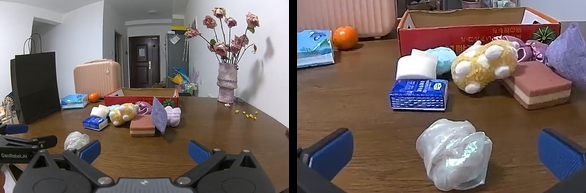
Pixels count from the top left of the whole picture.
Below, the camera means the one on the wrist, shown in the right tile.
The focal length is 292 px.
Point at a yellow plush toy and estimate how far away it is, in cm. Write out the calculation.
Pixel: (484, 64)
Opposite edges: (453, 80), (515, 47)
Apparent span = √((515 − 453)² + (80 − 47)²) = 70 px
True span ≈ 10.1 cm
Distance = focal length × true span ÷ apparent span = 292 × 10.1 ÷ 70 = 42.1 cm
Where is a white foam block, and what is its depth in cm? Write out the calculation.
Pixel: (416, 66)
Opposite edges: (397, 65), (436, 64)
Apparent span = √((436 − 397)² + (65 − 64)²) = 39 px
True span ≈ 5.9 cm
Distance = focal length × true span ÷ apparent span = 292 × 5.9 ÷ 39 = 44.2 cm
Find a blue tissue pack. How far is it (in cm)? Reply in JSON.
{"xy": [419, 95], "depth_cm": 38.0}
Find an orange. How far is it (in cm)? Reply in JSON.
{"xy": [345, 37], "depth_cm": 67.0}
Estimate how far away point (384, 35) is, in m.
0.764
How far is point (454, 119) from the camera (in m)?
0.365
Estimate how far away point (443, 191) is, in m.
0.244
